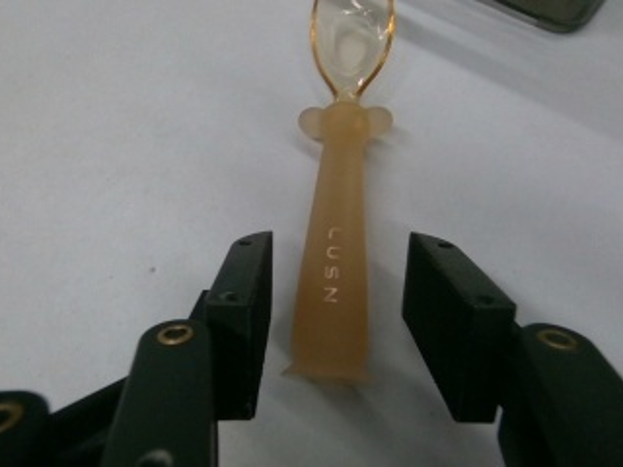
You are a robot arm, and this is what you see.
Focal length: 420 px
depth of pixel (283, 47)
approx. 14.6 cm
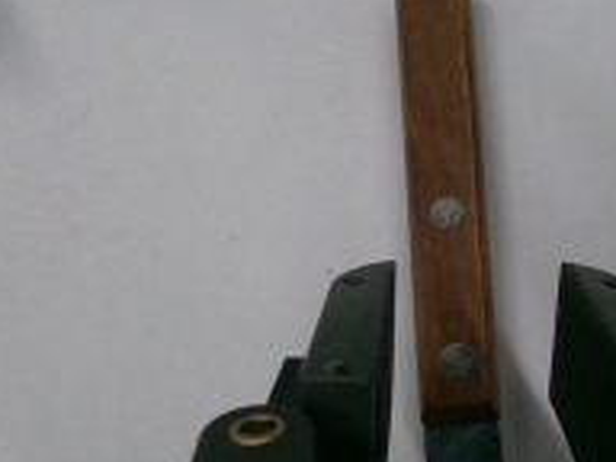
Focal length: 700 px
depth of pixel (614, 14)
approx. 14.8 cm
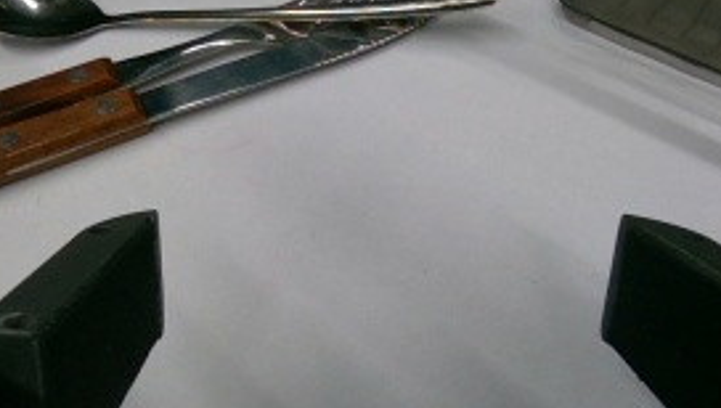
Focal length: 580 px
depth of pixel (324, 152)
approx. 16.0 cm
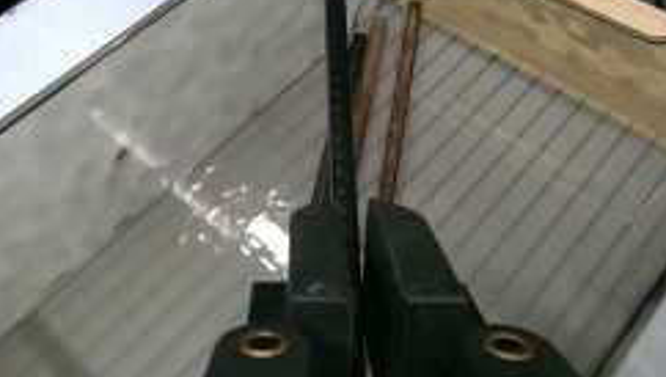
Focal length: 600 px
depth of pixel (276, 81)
approx. 24.9 cm
